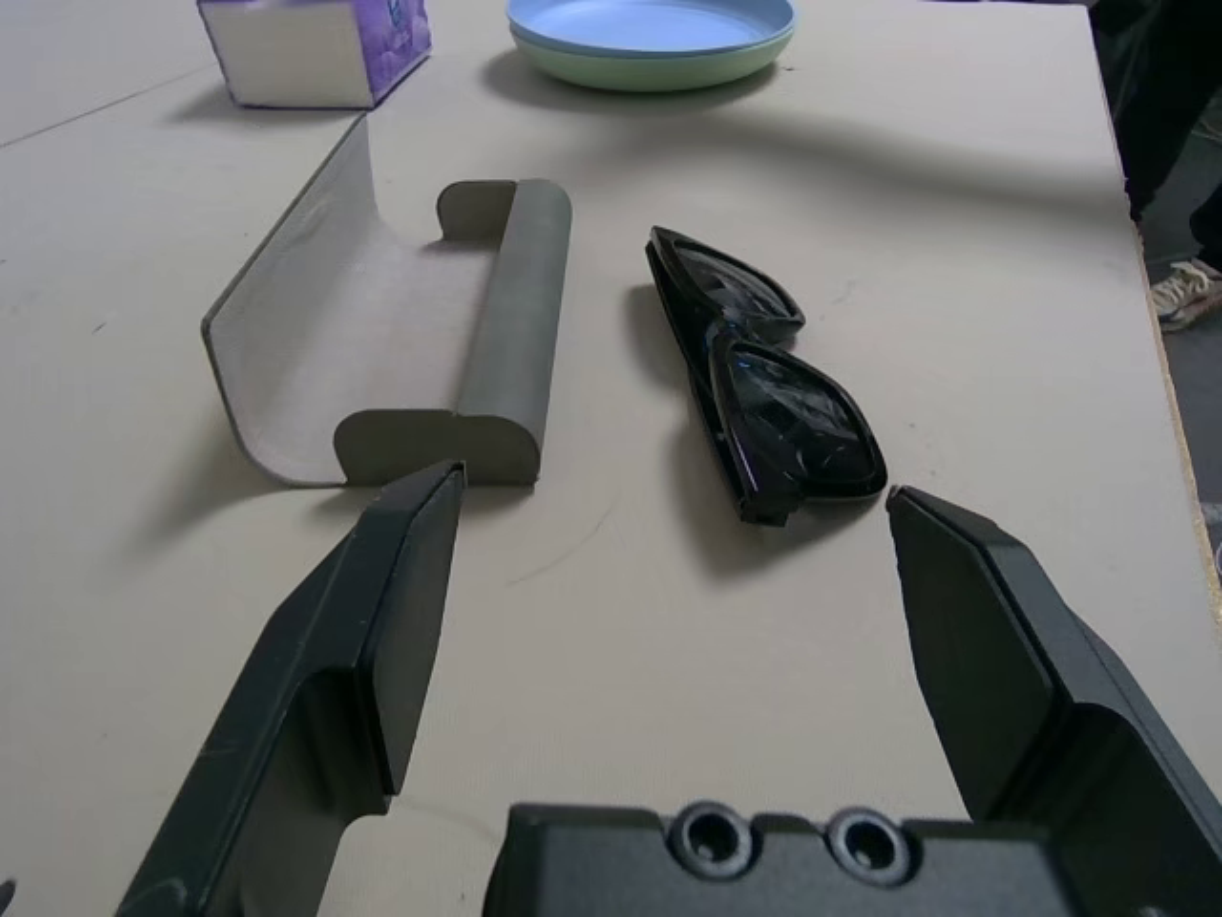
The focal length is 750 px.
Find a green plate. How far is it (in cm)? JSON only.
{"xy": [571, 67], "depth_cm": 45.4}
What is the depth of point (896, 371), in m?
0.258
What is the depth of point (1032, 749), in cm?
8.2
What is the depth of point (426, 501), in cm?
11.0
